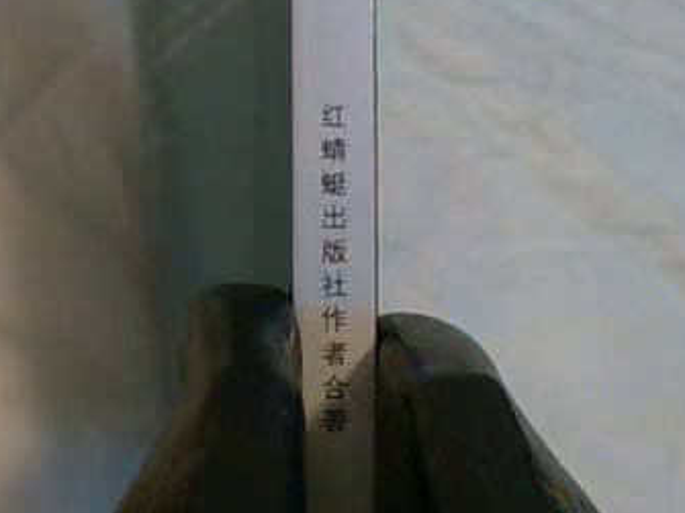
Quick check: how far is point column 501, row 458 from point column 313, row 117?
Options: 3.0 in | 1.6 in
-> 1.6 in
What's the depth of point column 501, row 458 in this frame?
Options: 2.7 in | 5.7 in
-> 2.7 in
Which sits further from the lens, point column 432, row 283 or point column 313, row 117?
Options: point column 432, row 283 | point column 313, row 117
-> point column 432, row 283
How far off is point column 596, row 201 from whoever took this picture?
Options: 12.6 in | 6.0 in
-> 12.6 in
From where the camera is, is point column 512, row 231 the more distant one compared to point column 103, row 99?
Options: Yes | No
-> Yes
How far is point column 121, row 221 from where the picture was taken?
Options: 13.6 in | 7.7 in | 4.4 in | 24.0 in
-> 7.7 in
